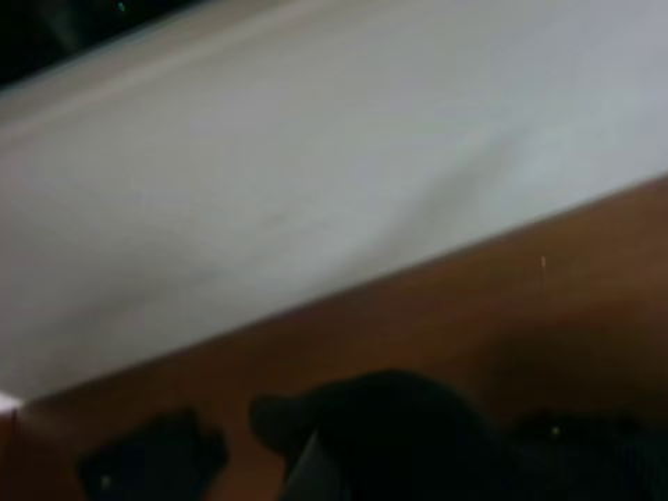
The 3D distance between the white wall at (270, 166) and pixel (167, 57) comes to 0.139 m.
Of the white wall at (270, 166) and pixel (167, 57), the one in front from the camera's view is pixel (167, 57).
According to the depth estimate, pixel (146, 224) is 0.514 m from the camera.
